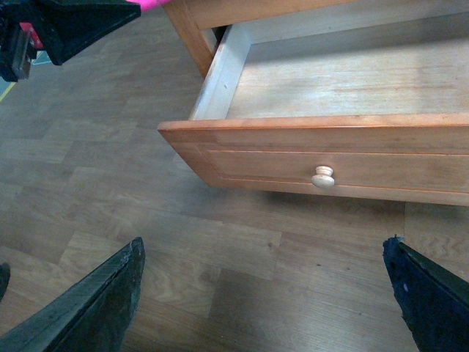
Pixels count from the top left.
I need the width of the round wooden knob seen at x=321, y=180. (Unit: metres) Around 0.020 metres
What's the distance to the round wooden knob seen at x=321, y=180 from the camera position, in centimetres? Around 31.1 centimetres
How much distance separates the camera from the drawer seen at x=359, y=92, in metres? Around 0.403 metres
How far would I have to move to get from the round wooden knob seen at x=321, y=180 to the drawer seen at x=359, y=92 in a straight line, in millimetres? Around 173 millimetres
